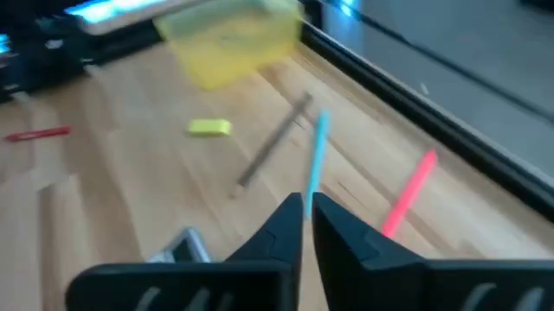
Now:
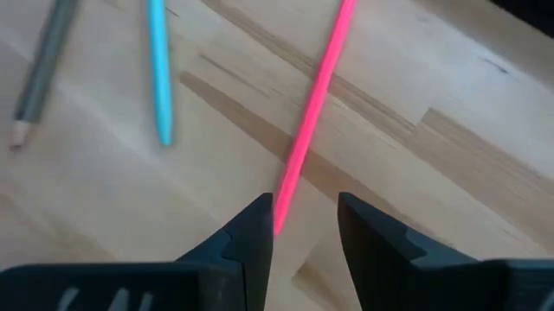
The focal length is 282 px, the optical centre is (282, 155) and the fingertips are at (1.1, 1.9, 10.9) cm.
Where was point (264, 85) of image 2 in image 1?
[366, 203]
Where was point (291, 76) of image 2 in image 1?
[381, 201]
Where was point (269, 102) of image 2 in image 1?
[367, 211]
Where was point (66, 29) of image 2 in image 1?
[269, 150]
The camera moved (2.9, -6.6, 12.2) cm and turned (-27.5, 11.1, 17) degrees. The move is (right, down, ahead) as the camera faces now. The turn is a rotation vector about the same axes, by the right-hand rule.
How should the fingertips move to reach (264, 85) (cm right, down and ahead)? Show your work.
Same point in image 1: (366, 203)
Lens distortion: small
Without the rotation = (366, 203) rotated by (27.5, -11.1, -17) degrees = (301, 47)
Shift in y = 47 − 85 = -38 px
Pixels from centre = 47 − 155 = -108 px
Depth = (focal length × move down − pixels from centre × move ahead) ÷ shift = (282 × (-6.6) − (-108) × 12.2) ÷ (-38) = (-1861.2 − (-1317.6)) ÷ (-38) = -543.6 ÷ (-38) = 14.3 cm
Right of the camera = (x − centre x) × depth ÷ focal length = (264 − 282) × 14.3 ÷ 282 = -0.9 cm
Down from the camera = (y − centre y) × depth ÷ focal length = (85 − 155) × 14.3 ÷ 282 = -3.5 cm
Offset = (right, down, depth) − fingertips = (-0.9, -3.5, 14.3) − (1.1, 1.9, 10.9) = (-2.0, -5.4, 3.4) cm
Between the fingers? no
